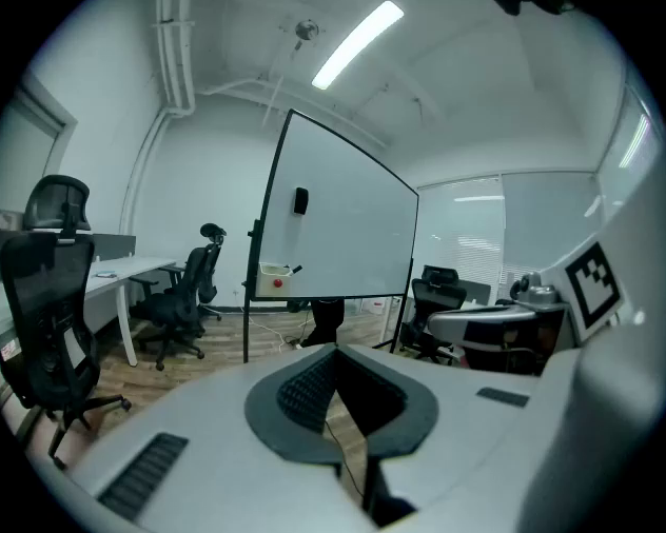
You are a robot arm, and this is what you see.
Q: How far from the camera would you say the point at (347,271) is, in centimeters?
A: 88.2 cm
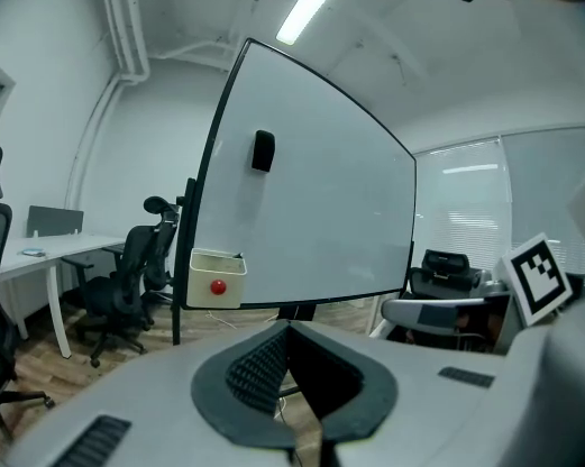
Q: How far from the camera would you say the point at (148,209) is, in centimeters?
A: 91.1 cm
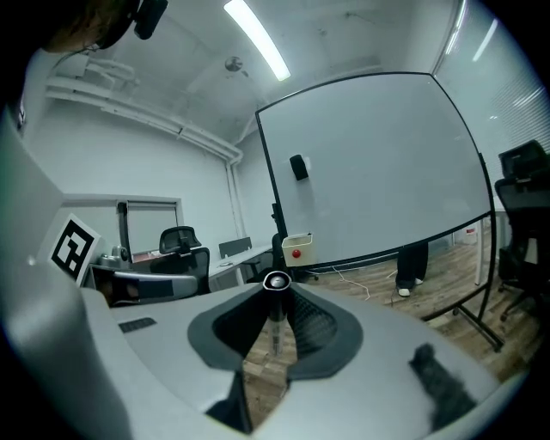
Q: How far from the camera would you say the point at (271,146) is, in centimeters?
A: 60.5 cm
